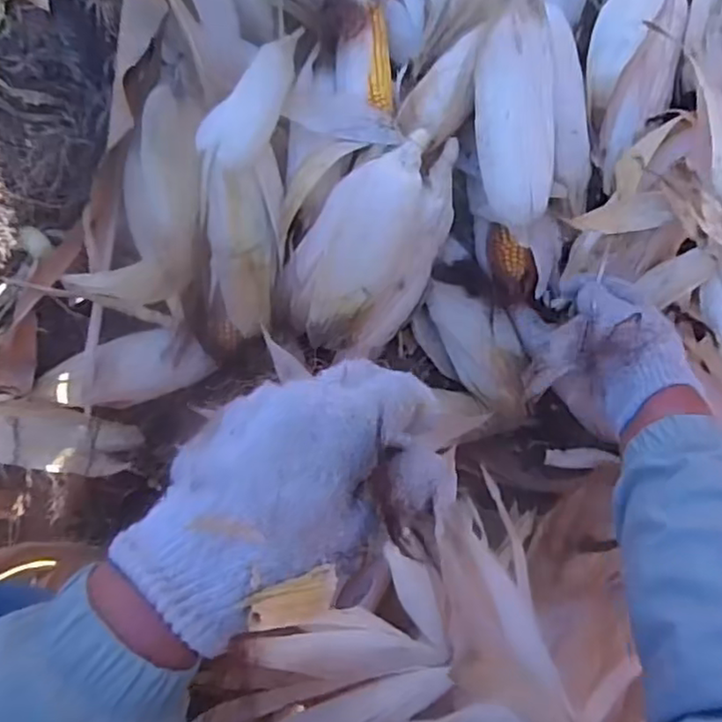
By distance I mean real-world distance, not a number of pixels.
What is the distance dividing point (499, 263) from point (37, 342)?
20.11 inches

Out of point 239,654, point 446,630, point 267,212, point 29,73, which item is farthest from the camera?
point 29,73

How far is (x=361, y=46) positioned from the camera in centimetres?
66.1

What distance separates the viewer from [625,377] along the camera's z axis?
18.87 inches

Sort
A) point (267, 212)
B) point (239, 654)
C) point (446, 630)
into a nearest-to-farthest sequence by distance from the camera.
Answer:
point (239, 654) < point (446, 630) < point (267, 212)

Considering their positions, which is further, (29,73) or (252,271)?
(29,73)

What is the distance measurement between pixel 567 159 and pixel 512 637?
17.51 inches

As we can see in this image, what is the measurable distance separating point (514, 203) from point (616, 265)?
113 mm

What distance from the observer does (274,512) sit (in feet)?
0.845

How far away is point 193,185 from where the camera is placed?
63.3 centimetres

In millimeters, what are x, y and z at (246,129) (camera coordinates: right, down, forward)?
(-109, -218, 604)

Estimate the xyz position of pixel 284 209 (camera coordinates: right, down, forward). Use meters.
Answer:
(-0.075, -0.148, 0.626)

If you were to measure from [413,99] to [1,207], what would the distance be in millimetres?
494

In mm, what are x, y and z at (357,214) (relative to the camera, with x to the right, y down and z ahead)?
(-3, -138, 602)

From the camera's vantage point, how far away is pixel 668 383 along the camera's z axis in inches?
17.93

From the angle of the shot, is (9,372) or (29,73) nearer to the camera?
(9,372)

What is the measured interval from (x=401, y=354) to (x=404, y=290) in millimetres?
80

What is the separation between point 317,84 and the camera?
67.0 centimetres

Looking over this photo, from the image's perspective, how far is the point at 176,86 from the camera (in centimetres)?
62.5

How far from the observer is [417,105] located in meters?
0.623

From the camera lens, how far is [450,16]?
2.143ft

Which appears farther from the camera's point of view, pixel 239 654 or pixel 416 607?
pixel 416 607

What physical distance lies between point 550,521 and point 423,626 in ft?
0.517
